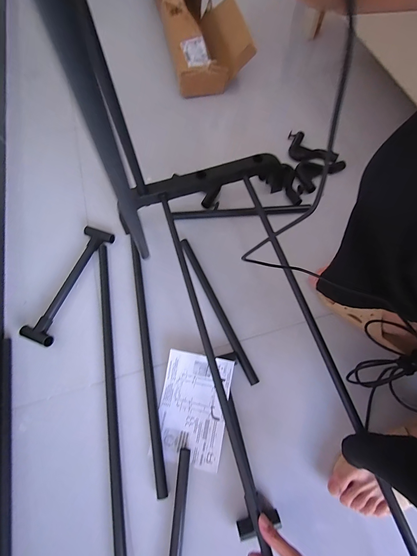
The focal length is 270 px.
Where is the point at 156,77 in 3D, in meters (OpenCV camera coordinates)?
(-0.161, -0.622, 0.826)

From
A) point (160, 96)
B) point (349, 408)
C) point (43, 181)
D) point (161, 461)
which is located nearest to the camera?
point (349, 408)

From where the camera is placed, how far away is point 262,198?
2.466ft

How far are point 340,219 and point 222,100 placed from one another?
1.879 ft

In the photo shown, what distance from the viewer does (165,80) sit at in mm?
856

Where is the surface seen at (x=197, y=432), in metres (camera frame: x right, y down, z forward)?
(-0.023, 0.310, 0.535)

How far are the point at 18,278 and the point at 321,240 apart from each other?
828 millimetres

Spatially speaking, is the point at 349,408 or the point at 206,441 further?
the point at 206,441

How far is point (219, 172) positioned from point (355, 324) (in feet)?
1.52

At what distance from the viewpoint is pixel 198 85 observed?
86.2 centimetres

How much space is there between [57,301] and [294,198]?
663 millimetres

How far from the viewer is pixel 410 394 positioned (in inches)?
19.92

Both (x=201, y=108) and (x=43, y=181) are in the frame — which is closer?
(x=43, y=181)

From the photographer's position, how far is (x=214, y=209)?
0.73 metres

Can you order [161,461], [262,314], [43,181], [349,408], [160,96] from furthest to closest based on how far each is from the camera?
[160,96]
[43,181]
[262,314]
[161,461]
[349,408]

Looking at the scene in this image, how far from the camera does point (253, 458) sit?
1.738 ft

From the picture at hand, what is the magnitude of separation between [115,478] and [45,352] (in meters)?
0.30

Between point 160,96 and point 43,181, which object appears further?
point 160,96

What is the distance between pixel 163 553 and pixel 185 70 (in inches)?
47.58

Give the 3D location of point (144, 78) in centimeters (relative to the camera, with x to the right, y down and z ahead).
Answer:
(-19.5, -60.6, 81.2)

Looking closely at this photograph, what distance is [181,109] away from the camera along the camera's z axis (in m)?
0.91

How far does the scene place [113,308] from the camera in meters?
0.65

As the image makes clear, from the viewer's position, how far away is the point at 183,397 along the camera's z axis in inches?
21.75
